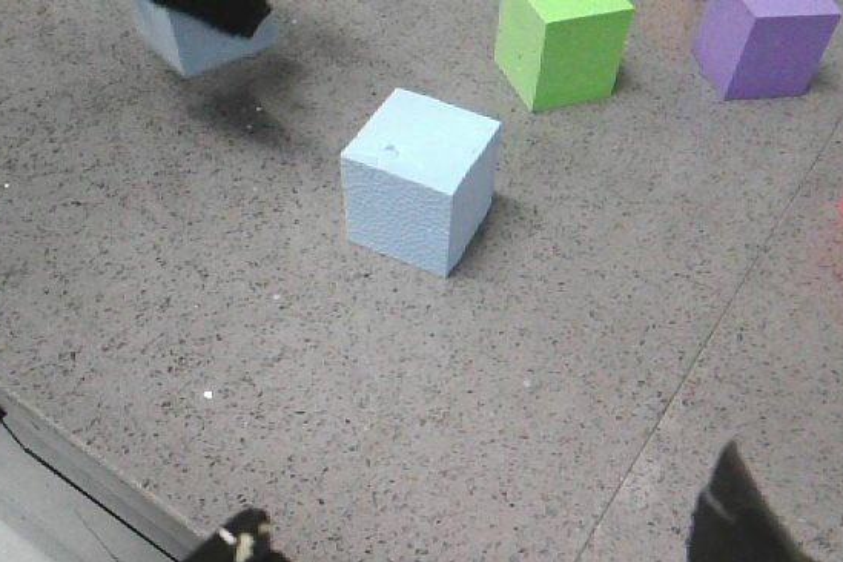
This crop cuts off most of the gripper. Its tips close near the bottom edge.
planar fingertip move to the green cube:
47 millimeters right and 82 millimeters up
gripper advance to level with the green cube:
393 millimeters
